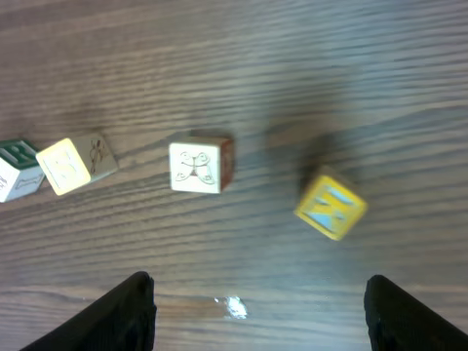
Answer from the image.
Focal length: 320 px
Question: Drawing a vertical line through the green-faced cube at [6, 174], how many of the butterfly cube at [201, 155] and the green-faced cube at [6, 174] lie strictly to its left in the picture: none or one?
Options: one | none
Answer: none

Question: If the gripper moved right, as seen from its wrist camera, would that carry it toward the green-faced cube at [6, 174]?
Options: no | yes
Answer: no

